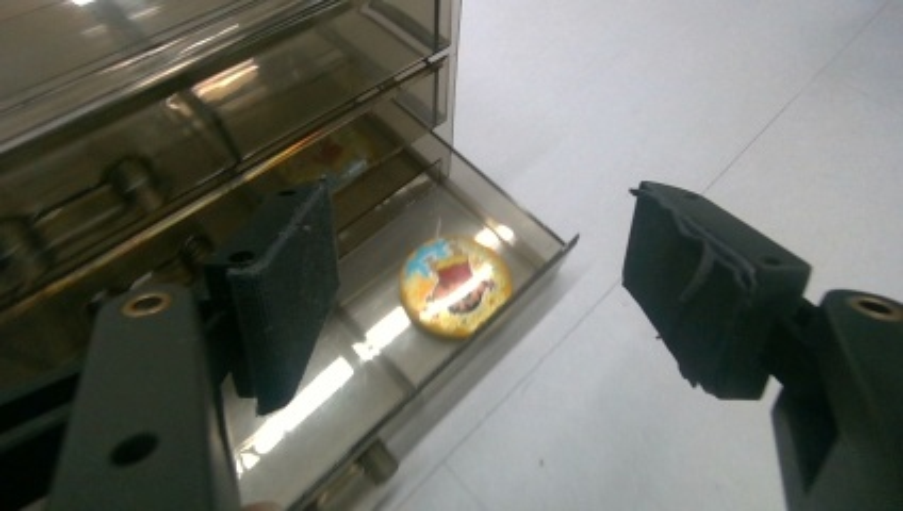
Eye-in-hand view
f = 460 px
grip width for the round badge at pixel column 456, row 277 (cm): 4.2
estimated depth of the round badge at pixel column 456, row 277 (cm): 18.4
